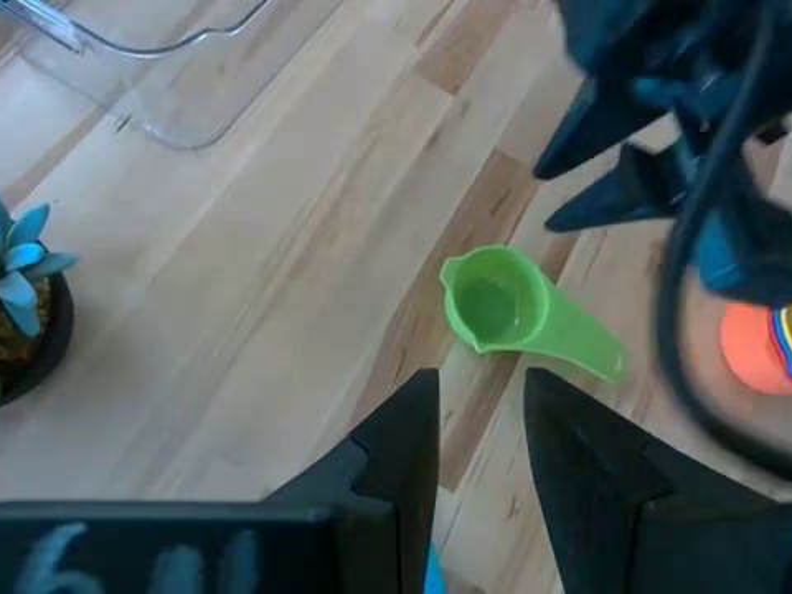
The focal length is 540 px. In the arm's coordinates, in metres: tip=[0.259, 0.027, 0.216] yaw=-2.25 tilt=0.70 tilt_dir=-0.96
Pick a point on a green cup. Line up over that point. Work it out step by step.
Green cup: at (522, 317)
Where the gripper would land: (371, 451)
Offset right in the image ≈ 0.094 m
Offset up in the image ≈ 0.085 m
Image right, in the arm's axes = (cos(yaw), sin(yaw)) = (cos(-2.25), sin(-2.25)) = (-0.628, -0.778)
Image up, in the arm's axes = (-sin(yaw), cos(yaw)) = (0.778, -0.628)
Move = offset right × image right + offset up × image up = 0.094 × (-0.628, -0.778) + 0.085 × (0.778, -0.628) = (0.007, -0.127) m
Target = tip + move = (0.259, 0.027) + (0.007, -0.127) = (0.266, -0.100) m
Distance to move = √(0.007² + (-0.127)²) = 0.127 m
Lined up before the move (within 0.02 m)? 0.127 ≥ 0.02, so no
